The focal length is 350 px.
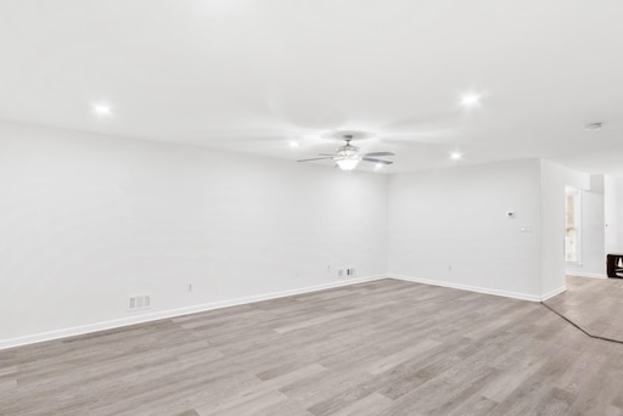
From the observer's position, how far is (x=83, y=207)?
4.61m

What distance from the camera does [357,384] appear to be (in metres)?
3.14

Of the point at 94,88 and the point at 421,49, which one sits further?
the point at 94,88

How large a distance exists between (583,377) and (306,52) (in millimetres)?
3862

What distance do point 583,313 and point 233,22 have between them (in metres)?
6.59

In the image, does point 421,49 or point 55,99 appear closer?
point 421,49

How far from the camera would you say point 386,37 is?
7.23ft

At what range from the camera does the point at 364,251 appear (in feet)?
26.9

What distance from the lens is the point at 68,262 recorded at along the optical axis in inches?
176

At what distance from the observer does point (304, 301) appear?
6.29 metres

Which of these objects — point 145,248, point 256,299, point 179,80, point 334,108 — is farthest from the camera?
point 256,299

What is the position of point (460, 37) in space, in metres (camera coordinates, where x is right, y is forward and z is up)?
(0.93, 2.19, 1.06)

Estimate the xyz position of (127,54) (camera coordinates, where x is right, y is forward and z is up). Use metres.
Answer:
(-1.29, 2.45, 1.08)

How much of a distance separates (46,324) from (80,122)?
8.35 feet

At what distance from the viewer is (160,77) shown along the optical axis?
9.41 feet

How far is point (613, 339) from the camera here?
4.33 meters

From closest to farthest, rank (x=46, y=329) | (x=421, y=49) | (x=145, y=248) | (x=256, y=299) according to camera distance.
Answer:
(x=421, y=49), (x=46, y=329), (x=145, y=248), (x=256, y=299)

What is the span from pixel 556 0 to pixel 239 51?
73.1 inches

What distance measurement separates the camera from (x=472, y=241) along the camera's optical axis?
7275 mm

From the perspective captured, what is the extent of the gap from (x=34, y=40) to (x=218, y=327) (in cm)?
374

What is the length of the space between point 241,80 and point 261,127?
144cm

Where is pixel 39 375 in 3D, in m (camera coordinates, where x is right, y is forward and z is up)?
(-2.65, 3.35, -1.63)
